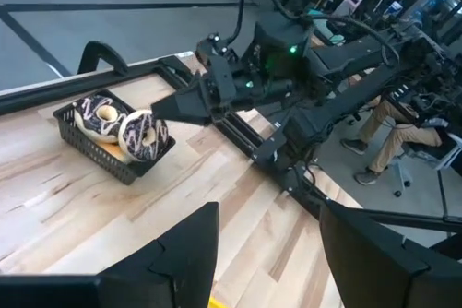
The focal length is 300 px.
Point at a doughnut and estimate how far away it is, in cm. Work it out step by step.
Position in the image: (100, 112)
Endpoints: (74, 108), (120, 126)
Size in the image = sqrt((120 - 74)^2 + (126 - 108)^2) = 49 px
Actual size ≈ 7.1 cm
Distance = focal length * actual size / size in the image = 300 * 7.1 / 49 = 43.5 cm
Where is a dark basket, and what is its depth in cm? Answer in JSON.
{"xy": [126, 171], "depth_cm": 46.0}
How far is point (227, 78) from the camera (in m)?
0.36
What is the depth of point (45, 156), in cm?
43.8
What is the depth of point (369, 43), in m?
0.48
